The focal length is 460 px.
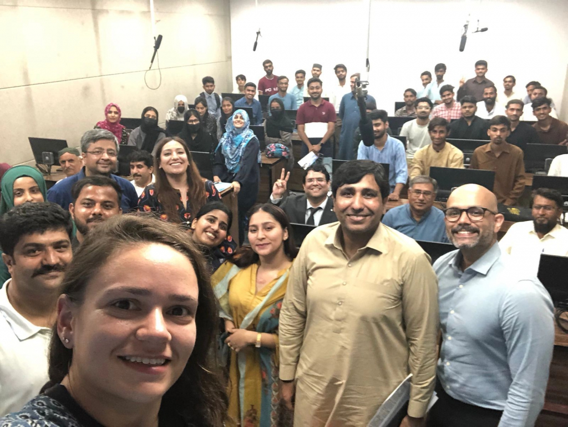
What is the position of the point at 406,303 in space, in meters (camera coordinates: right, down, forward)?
(0.47, 0.35, 1.78)

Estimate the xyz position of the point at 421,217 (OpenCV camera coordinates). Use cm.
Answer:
(100, 3, 336)

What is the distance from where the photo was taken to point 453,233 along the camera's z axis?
1914 mm

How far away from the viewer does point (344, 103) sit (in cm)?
689

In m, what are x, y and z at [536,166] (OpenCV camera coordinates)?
(2.72, -0.51, 4.98)

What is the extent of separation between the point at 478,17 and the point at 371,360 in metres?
9.21

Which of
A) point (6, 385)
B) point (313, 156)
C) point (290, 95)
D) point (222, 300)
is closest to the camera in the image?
point (6, 385)

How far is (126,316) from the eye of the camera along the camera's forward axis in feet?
2.28

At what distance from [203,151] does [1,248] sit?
3895 mm

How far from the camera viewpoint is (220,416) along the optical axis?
3.30ft

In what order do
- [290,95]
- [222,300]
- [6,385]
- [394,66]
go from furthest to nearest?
[394,66] → [290,95] → [222,300] → [6,385]

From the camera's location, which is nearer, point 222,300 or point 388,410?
point 388,410

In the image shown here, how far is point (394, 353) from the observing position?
182cm

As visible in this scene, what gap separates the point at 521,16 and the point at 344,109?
205 inches

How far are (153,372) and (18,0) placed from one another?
6.55 meters

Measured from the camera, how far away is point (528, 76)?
9.59m

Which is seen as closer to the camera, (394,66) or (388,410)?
(388,410)

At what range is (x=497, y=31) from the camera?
31.3 ft

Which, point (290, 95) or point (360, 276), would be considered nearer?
point (360, 276)

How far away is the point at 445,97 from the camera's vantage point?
21.9 feet

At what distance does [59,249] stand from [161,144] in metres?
1.49

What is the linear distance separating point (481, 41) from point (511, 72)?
0.89 m

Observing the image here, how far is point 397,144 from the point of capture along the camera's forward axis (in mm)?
4734
